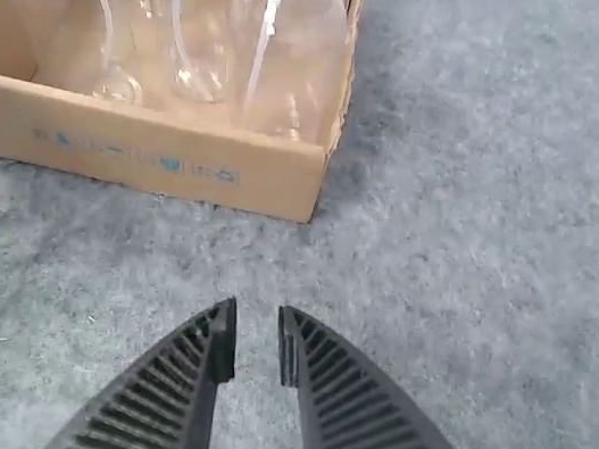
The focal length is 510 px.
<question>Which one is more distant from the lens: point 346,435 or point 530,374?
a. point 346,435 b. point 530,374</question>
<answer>b</answer>
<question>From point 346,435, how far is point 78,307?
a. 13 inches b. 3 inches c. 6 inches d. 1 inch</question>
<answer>c</answer>
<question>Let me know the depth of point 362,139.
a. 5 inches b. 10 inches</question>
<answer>b</answer>
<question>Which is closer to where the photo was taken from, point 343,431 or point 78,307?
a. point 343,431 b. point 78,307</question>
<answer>a</answer>
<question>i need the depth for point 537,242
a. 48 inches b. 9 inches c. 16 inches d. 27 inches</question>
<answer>b</answer>
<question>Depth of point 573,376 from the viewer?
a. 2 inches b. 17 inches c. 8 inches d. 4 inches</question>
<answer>c</answer>
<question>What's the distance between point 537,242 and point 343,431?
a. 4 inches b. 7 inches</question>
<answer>b</answer>
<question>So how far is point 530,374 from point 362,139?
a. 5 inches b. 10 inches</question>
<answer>a</answer>
